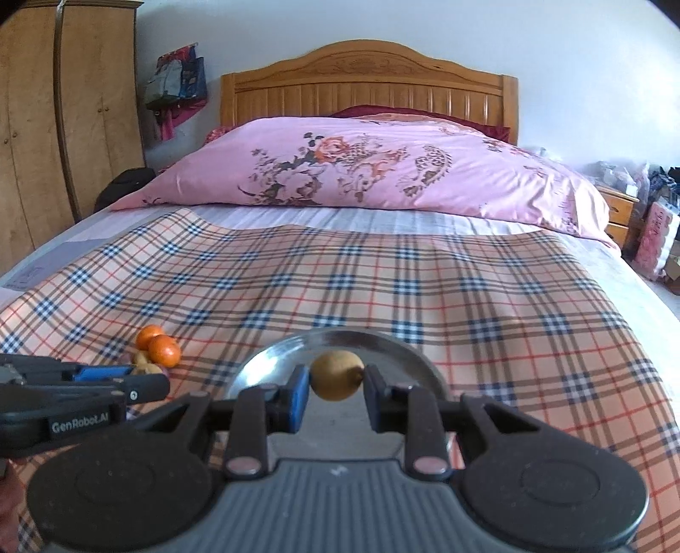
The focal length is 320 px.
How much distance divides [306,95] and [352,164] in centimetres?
135.1

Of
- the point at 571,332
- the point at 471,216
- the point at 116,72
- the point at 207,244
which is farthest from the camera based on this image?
the point at 116,72

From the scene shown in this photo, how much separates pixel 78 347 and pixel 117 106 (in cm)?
226.0

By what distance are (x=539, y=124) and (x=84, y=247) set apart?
8.077ft

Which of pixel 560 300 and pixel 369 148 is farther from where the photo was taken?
pixel 369 148

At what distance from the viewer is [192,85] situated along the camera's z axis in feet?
5.69

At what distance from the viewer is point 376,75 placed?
1619 mm

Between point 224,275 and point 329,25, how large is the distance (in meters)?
1.97

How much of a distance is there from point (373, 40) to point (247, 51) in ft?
2.86

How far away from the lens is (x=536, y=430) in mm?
64

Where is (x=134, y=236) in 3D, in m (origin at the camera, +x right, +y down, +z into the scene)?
(-0.458, -0.139, 0.592)

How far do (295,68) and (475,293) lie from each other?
2.00 metres

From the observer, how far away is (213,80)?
1777 millimetres

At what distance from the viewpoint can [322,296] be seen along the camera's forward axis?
18.07 inches

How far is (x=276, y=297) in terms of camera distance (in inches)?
18.12

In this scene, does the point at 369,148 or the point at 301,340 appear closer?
the point at 301,340

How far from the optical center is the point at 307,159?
824mm

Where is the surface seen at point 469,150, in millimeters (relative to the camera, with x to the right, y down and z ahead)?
(439, -500, 922)

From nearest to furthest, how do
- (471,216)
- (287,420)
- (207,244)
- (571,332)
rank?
(287,420)
(571,332)
(207,244)
(471,216)

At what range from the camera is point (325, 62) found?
161.4 centimetres

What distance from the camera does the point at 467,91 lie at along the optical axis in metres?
1.55

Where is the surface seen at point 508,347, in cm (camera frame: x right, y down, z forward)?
(20.0, 5.8, 33.6)

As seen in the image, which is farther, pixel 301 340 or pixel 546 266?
pixel 546 266
